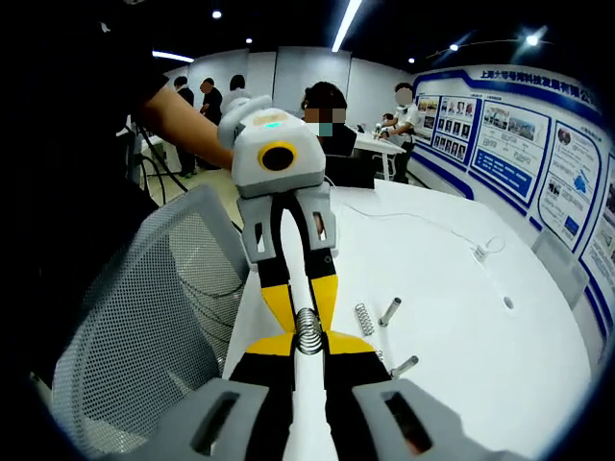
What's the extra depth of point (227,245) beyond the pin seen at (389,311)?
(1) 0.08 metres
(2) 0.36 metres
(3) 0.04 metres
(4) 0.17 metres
1
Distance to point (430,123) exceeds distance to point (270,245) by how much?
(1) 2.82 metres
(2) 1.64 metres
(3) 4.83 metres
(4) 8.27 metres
1
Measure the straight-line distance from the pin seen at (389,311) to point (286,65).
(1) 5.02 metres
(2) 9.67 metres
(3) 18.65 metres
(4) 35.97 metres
1
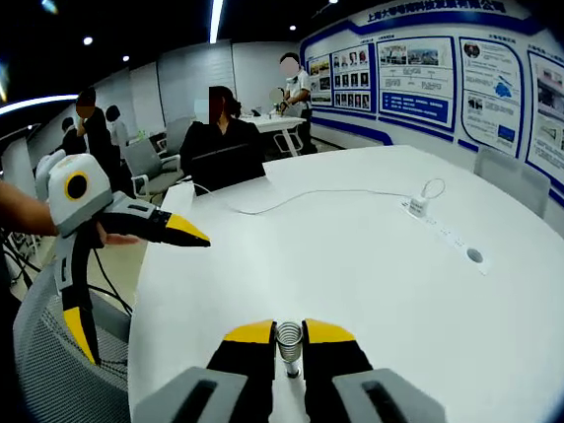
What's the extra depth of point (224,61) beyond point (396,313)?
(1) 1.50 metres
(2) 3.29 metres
2
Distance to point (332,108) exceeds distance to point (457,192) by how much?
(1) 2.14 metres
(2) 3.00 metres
2
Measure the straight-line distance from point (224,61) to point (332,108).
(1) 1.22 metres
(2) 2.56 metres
2
